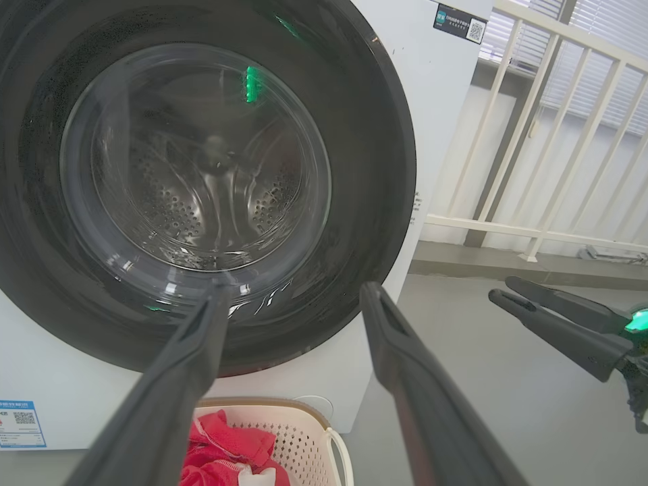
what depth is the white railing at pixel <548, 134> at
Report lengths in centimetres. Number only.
155.1

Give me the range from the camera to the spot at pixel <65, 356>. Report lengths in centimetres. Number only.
41.6

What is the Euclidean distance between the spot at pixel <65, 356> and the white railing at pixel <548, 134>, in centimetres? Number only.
191.0

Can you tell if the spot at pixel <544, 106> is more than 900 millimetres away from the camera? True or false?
True

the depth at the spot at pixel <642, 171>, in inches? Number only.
67.2

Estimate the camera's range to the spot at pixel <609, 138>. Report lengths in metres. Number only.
1.602

